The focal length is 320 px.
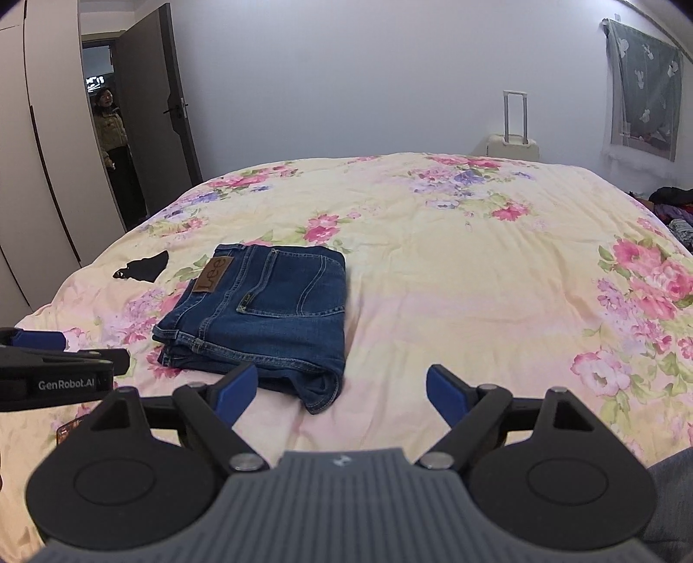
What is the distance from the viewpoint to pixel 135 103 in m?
2.016

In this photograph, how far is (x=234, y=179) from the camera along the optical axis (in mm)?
1163

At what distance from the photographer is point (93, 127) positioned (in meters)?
1.346

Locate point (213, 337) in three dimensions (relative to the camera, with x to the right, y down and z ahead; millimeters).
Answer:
(-158, 56, 373)

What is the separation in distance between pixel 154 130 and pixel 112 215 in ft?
3.329

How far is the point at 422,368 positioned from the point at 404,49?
7.074 ft

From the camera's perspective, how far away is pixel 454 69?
1.671m

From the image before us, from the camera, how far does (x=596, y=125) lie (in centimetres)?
158.0

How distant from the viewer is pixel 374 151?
2132 millimetres

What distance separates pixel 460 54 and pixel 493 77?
265 millimetres

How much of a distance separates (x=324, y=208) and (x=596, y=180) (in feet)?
3.073

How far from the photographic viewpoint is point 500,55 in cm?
152.8

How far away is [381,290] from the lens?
0.484 m

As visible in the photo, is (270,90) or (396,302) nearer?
(396,302)

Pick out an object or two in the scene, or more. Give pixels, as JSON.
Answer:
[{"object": "person", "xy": [111, 125]}]

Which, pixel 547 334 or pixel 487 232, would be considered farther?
pixel 487 232

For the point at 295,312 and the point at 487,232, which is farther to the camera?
the point at 487,232

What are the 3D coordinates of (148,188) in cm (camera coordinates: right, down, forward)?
(-181.3, -96.1, 252.8)
